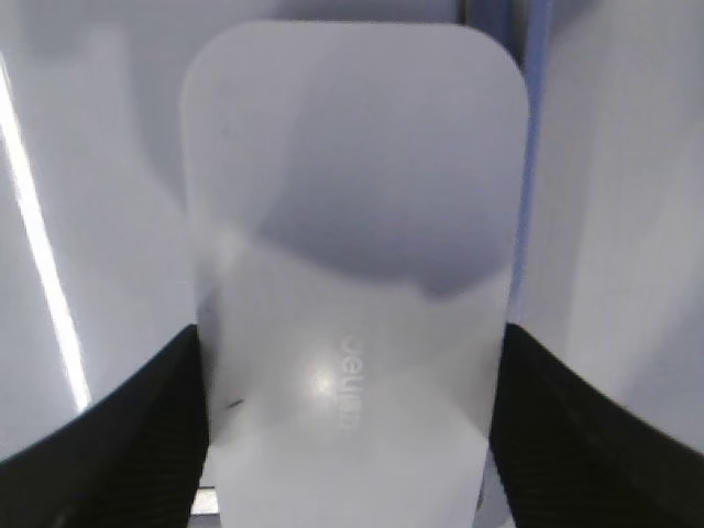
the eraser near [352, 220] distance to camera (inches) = 3.9
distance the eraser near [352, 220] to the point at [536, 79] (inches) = 3.6
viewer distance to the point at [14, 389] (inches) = 7.6
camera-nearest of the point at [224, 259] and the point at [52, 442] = point at [52, 442]
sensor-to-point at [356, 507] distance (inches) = 4.9
